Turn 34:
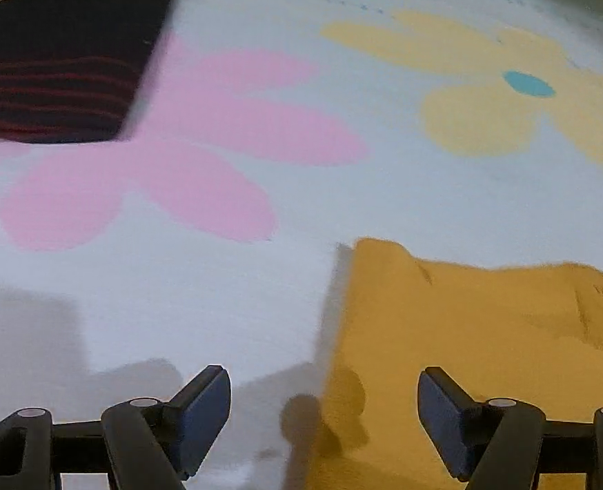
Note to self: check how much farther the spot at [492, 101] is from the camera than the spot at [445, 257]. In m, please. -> by 0.111 m
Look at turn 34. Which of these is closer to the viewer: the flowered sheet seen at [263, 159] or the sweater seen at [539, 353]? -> It's the sweater.
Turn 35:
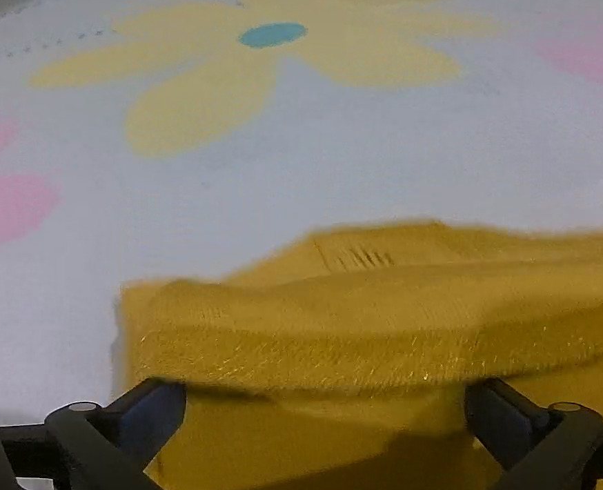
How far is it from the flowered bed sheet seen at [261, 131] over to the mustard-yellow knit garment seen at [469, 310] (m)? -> Approximately 0.152 m.
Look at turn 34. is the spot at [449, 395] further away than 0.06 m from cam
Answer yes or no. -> Yes
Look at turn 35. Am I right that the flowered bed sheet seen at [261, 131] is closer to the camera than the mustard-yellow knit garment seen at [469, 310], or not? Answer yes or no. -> No
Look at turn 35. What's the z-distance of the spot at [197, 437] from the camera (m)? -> It's 0.137 m away.
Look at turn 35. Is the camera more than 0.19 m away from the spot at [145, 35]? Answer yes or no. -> Yes
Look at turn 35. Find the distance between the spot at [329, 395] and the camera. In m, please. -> It's about 0.141 m away.
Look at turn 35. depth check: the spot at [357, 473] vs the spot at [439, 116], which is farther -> Probably the spot at [439, 116].
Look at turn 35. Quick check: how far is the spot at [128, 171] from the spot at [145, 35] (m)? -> ~0.177 m
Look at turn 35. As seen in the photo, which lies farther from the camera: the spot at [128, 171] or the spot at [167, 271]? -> The spot at [128, 171] is farther.
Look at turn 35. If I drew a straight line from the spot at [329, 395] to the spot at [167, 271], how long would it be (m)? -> Somewhere around 0.088 m.
